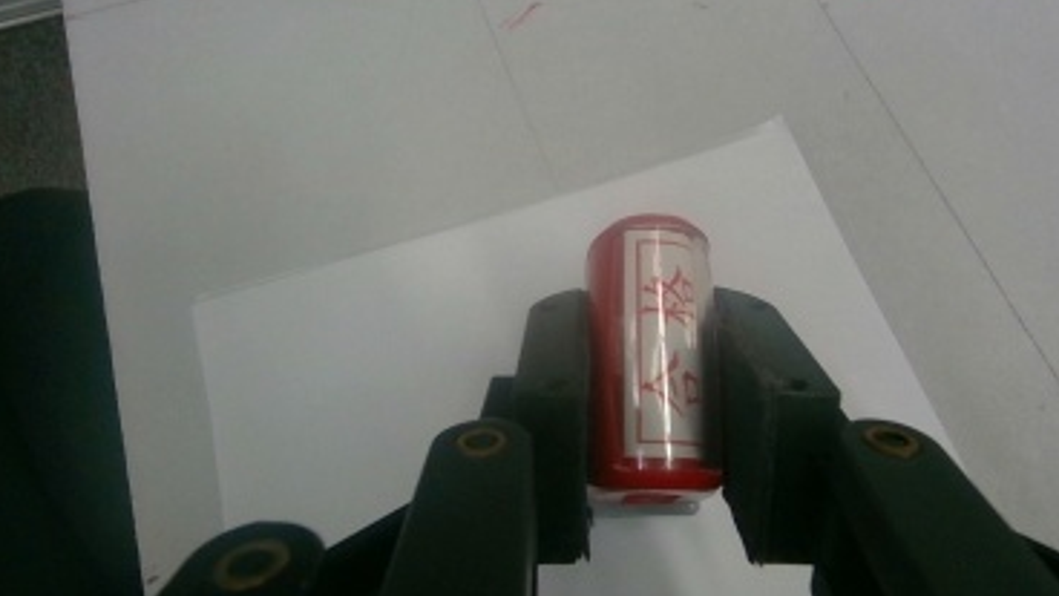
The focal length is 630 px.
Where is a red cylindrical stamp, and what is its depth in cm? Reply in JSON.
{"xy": [654, 447], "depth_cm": 8.4}
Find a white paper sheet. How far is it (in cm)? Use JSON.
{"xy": [352, 349], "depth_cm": 13.9}
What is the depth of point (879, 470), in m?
0.07
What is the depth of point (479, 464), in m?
0.07
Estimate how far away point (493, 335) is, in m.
0.14
